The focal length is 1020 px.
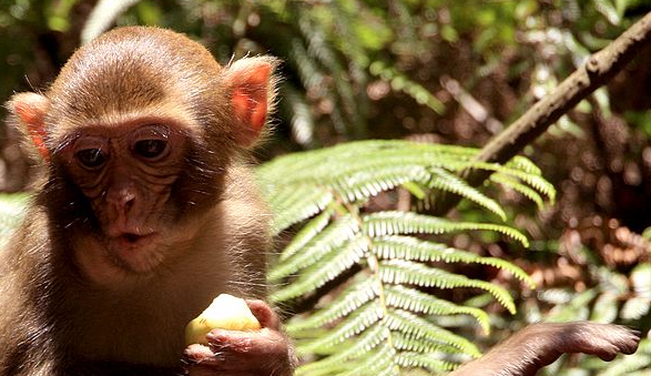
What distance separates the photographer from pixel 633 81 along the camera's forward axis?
285 inches

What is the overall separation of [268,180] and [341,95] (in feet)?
6.53

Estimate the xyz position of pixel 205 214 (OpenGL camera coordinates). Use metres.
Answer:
(-0.42, -0.09, -3.57)

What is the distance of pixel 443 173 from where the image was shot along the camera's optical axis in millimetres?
4169

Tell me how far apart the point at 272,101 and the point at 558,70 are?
106 inches

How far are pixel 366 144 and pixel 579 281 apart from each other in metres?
1.54

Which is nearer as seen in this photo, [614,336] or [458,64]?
[614,336]

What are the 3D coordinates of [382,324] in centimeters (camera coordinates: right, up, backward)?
(20, -49, -369)

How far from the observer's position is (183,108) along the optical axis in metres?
3.45

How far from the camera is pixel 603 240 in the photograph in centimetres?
589

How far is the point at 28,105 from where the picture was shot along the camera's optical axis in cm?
361

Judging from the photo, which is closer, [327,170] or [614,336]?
[614,336]

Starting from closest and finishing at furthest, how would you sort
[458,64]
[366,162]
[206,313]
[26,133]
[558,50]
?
1. [206,313]
2. [26,133]
3. [366,162]
4. [558,50]
5. [458,64]

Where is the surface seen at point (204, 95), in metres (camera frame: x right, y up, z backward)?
(-0.42, 0.32, -3.54)

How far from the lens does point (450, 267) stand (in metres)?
6.21

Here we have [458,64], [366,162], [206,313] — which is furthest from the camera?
[458,64]

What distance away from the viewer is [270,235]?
160 inches

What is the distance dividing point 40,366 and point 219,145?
3.18ft

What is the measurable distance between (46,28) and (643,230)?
176 inches

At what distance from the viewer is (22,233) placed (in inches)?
143

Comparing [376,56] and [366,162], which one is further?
[376,56]

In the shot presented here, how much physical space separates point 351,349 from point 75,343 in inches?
37.5

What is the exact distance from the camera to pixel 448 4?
741 centimetres
